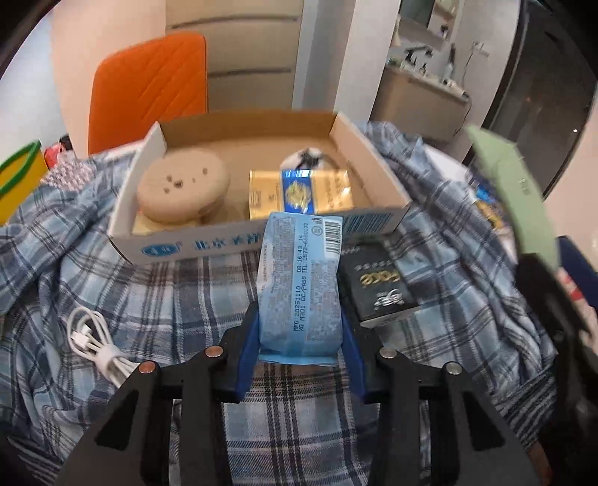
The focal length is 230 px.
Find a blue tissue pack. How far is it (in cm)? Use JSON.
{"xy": [298, 291], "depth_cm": 10.7}
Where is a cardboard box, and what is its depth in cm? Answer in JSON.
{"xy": [250, 140], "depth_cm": 26.5}
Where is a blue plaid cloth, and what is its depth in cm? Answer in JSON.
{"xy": [299, 427], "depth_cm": 10.6}
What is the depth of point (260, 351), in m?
0.103
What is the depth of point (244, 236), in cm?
15.7
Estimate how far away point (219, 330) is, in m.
0.137
